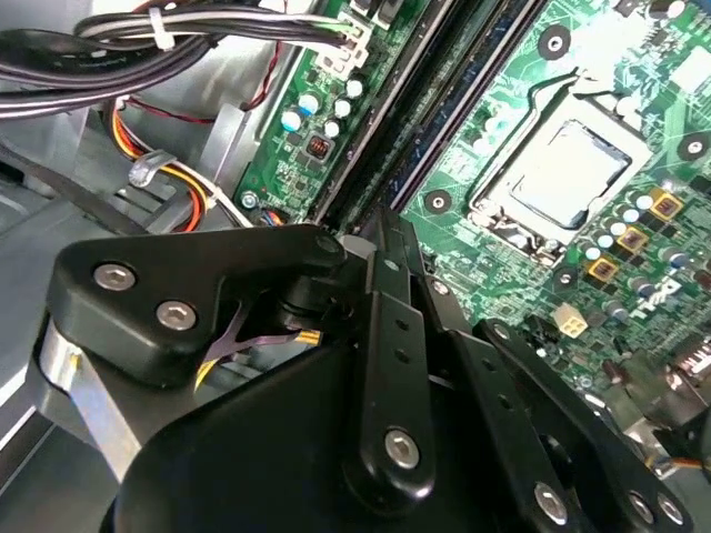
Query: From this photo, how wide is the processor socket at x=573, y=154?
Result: 5.2 centimeters
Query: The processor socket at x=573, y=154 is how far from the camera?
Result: 17.9 centimeters
